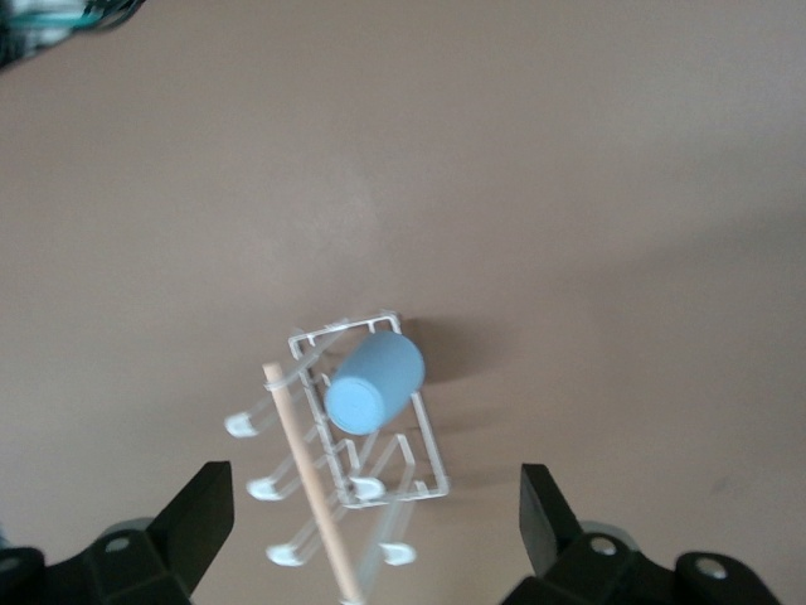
Operator: Check the distance from my fingertips to the light blue cup. [m]
Robot: 0.242m
